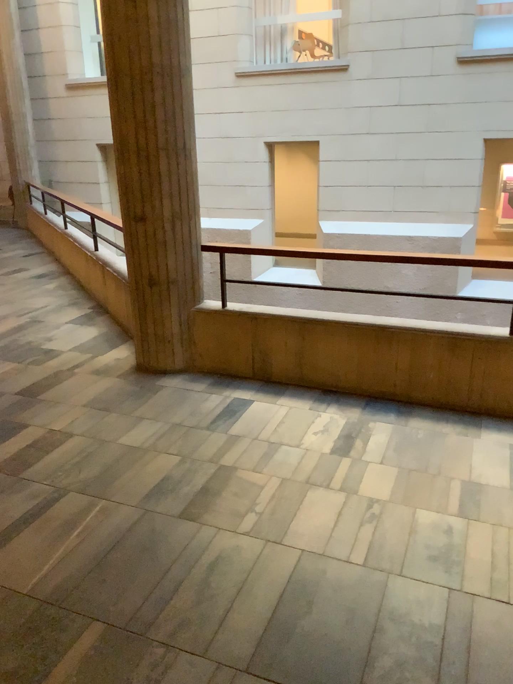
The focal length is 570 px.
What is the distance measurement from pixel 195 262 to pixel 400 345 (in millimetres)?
1502

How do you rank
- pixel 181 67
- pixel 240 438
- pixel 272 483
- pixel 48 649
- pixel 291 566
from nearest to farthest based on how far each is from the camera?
pixel 48 649
pixel 291 566
pixel 272 483
pixel 240 438
pixel 181 67

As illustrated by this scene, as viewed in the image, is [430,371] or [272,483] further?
[430,371]

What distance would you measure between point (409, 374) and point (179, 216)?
1.82m

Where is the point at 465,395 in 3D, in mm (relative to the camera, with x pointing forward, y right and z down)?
(3441, 1272, 370)

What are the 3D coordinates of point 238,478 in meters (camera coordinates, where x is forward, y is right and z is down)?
(2.83, -0.09, 0.72)

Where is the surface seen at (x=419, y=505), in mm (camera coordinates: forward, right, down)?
(2576, 746, 775)

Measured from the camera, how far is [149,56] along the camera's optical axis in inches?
135

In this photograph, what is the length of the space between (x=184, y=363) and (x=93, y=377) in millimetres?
653

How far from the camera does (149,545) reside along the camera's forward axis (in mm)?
2361

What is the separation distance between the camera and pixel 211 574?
219 centimetres

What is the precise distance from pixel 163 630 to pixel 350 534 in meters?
0.87

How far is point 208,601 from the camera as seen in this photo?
81.3 inches

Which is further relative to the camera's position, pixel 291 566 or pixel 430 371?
pixel 430 371

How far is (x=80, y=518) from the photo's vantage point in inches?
99.8

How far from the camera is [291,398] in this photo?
3.69 m

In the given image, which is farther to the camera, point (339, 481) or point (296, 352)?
point (296, 352)

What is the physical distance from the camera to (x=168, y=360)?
4.09 m

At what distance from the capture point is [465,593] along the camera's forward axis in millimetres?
2078

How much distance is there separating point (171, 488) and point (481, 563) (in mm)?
1401

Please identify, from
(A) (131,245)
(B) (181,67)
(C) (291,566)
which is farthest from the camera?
(A) (131,245)

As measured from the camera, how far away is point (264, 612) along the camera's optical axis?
2016 millimetres

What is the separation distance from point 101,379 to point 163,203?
131cm
